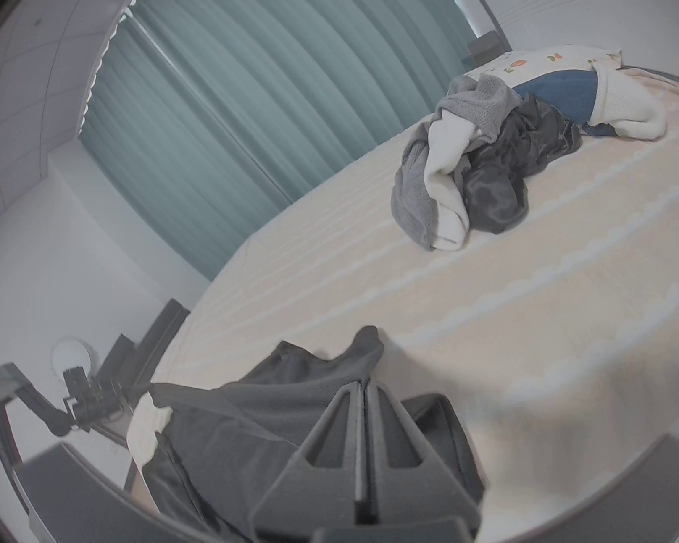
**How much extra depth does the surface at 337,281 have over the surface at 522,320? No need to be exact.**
21 cm

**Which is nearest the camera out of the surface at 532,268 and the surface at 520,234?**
the surface at 532,268

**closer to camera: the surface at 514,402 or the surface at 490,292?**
the surface at 514,402

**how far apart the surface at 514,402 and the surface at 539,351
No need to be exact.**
4 cm

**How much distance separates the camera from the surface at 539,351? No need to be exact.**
11 cm

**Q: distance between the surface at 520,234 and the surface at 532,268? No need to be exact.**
5 cm

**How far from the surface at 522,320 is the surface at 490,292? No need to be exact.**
4 cm

